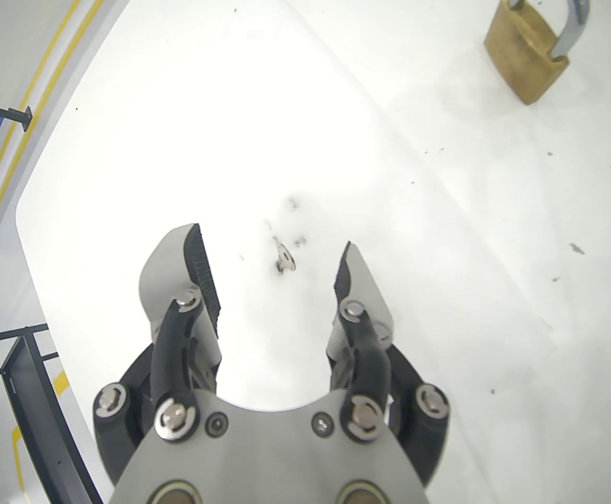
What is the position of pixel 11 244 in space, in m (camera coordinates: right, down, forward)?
(-2.152, -0.050, 1.489)

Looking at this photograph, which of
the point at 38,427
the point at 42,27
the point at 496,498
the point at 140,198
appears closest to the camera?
the point at 496,498

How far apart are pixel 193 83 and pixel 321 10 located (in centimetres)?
12.0

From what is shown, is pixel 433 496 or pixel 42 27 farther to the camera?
pixel 42 27

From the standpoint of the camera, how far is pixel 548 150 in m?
0.134

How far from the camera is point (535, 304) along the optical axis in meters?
0.138

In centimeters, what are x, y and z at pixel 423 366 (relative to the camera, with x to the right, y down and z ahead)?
(7.1, 6.9, 15.5)

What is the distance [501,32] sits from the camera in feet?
0.397

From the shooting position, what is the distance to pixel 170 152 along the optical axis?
0.215 meters

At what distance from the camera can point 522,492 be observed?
142 millimetres

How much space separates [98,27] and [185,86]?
1721 mm

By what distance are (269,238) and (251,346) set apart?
85 mm

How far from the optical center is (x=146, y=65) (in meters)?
0.226

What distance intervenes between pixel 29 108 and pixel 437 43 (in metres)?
2.449

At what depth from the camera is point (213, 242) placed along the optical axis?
200 millimetres

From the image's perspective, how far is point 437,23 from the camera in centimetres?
14.8

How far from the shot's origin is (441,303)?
0.151 m

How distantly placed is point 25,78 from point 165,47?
2.173 meters

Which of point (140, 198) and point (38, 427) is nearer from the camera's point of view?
point (140, 198)

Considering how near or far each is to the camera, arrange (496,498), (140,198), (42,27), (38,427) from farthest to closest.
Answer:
(42,27) > (38,427) > (140,198) > (496,498)

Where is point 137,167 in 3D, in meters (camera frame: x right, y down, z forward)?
(-0.169, -0.085, 0.230)

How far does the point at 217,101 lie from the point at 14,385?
1353 millimetres

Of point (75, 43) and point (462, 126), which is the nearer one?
point (462, 126)
